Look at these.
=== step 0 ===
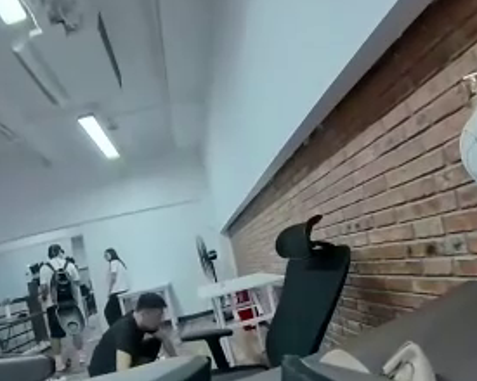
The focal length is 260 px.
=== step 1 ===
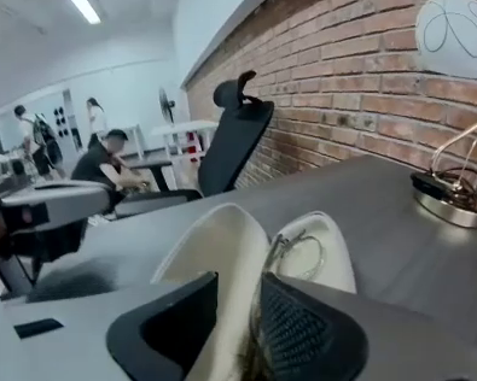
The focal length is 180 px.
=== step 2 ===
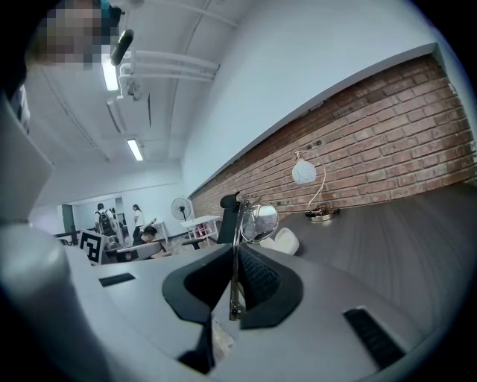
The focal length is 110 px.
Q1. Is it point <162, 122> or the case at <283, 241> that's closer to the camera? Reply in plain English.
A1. The case at <283, 241> is closer.

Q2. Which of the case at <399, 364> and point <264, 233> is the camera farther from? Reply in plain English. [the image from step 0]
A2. My answer is point <264, 233>.

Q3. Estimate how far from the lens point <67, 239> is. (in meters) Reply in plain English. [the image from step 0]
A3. It's about 4.36 metres away.

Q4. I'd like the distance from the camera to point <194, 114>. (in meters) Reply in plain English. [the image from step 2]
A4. The camera is 2.19 metres from point <194, 114>.

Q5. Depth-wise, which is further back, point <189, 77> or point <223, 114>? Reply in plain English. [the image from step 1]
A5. Point <189, 77> is more distant.

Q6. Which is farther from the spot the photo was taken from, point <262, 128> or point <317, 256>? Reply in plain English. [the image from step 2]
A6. Point <262, 128> is the farther one.

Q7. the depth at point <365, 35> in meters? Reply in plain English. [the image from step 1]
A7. About 0.36 metres from the camera.

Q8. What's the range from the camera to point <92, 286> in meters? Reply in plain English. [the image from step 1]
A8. Depth: 0.17 metres.

